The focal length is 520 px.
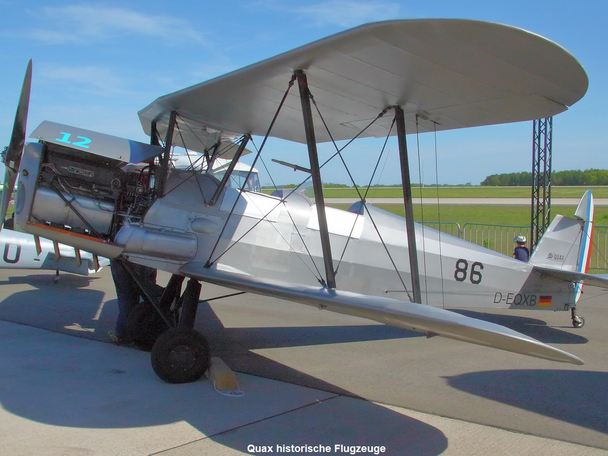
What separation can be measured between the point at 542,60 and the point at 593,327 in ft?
16.5

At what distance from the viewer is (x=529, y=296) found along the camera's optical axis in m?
6.36

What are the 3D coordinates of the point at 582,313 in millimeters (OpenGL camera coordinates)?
(4370, -1340, -8092)

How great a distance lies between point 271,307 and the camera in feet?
27.5

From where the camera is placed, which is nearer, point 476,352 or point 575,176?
point 476,352

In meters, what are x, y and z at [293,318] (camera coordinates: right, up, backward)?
(-0.15, -1.31, -7.56)

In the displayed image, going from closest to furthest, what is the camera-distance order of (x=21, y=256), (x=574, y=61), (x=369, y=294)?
(x=574, y=61), (x=369, y=294), (x=21, y=256)

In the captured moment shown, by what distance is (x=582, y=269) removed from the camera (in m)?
6.95

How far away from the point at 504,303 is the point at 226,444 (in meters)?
4.13

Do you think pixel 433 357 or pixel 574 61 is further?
pixel 433 357

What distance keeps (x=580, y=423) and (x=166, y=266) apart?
3.78m

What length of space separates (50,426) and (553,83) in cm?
425

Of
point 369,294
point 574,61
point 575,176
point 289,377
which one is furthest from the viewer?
point 575,176

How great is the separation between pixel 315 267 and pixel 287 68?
219 centimetres

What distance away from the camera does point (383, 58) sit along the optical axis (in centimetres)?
377

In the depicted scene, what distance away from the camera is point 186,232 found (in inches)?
208

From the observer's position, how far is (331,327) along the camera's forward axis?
700cm

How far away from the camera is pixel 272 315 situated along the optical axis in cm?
775

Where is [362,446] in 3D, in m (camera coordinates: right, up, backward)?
(0.38, -1.41, -3.36)

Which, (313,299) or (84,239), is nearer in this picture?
(313,299)

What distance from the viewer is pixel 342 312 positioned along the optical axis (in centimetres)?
399

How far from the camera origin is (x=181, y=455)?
3.18m

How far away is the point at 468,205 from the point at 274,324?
106ft
